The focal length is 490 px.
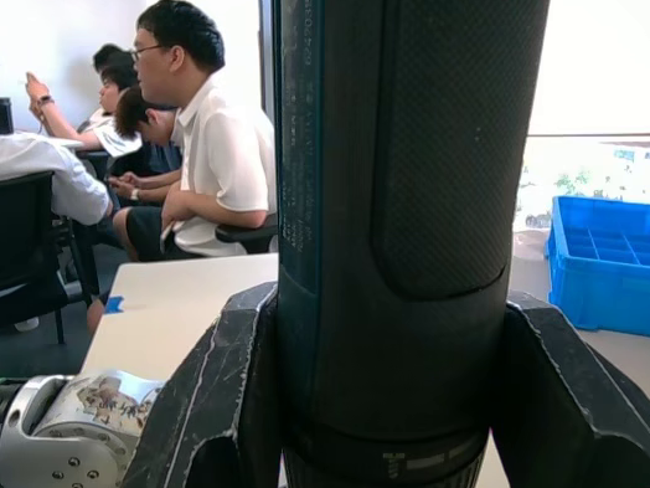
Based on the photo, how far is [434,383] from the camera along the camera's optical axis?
0.07m

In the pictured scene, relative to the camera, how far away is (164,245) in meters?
1.33

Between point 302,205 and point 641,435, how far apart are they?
0.05m

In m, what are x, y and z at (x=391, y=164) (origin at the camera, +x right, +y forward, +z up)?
(0.008, 0.056, 0.009)

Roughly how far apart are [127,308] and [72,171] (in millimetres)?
821

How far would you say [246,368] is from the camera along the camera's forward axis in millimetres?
64

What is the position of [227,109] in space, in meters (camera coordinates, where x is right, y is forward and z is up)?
(-0.218, 1.098, 0.300)

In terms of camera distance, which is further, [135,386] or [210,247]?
[210,247]

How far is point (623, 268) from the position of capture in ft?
1.50

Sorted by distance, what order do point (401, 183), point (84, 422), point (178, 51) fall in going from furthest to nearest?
point (178, 51) → point (84, 422) → point (401, 183)

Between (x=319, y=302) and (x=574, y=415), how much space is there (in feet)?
0.11

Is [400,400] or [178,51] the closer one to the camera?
[400,400]

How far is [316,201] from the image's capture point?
0.06 meters

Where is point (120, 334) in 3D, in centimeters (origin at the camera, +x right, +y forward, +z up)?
(-20.5, 49.6, -9.1)

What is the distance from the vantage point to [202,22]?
1.14 m

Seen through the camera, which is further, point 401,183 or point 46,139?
point 46,139

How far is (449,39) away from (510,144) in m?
0.01

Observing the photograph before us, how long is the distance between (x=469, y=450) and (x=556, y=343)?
23 mm

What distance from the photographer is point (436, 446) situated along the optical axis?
0.235 ft

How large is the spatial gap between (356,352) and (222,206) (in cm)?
108.1

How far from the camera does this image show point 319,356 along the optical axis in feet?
0.22

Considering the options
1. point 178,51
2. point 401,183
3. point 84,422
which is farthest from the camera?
point 178,51

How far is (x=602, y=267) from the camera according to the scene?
0.47m
